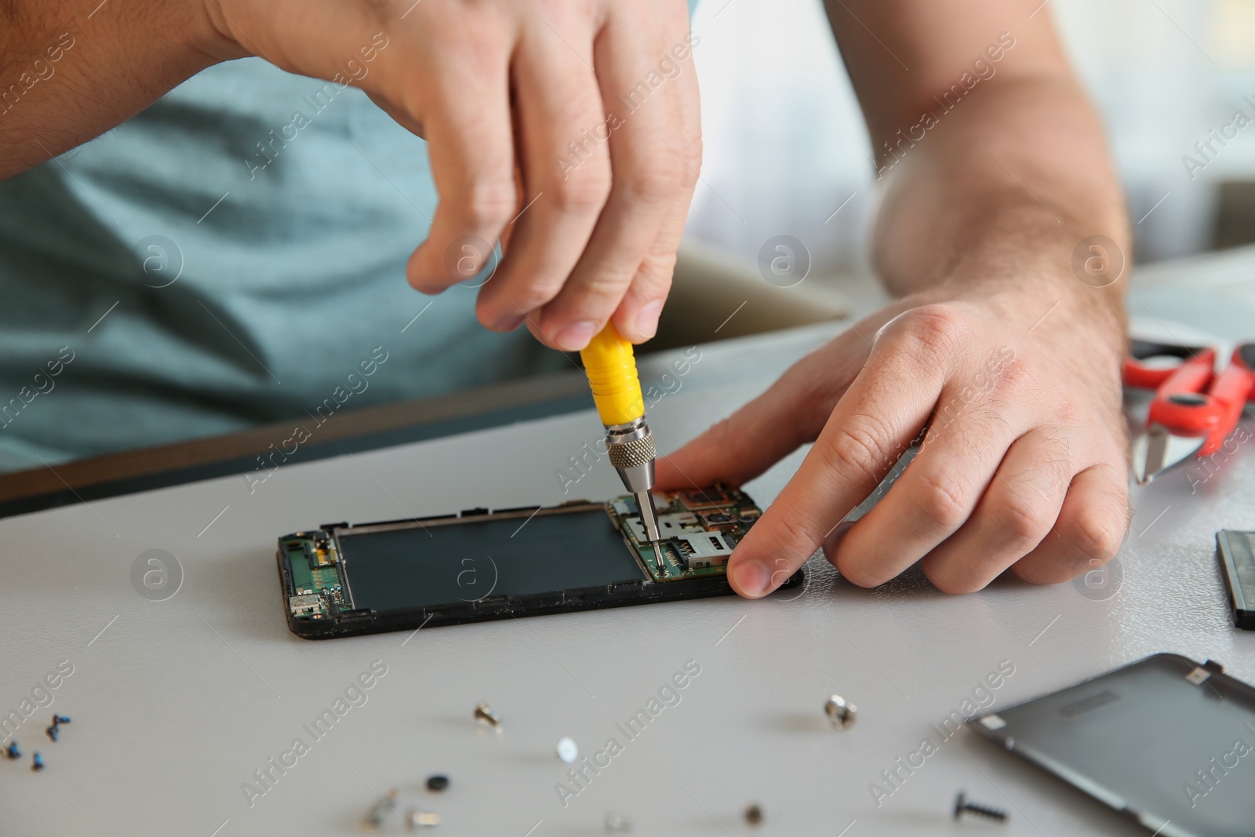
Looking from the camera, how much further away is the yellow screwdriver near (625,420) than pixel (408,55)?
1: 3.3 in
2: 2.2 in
2
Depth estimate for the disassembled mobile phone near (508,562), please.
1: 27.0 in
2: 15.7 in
2
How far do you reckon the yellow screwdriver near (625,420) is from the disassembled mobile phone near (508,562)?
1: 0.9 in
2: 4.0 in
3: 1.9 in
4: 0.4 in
3
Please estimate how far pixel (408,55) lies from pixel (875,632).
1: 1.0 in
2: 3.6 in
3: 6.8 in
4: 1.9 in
3
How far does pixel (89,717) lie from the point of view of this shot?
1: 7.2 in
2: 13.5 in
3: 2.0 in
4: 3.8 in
2
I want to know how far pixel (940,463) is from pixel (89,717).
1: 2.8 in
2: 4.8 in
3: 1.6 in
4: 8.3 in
4
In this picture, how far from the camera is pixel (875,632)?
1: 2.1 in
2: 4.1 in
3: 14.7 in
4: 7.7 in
3
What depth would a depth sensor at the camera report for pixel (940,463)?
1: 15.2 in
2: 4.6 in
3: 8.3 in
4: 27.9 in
1
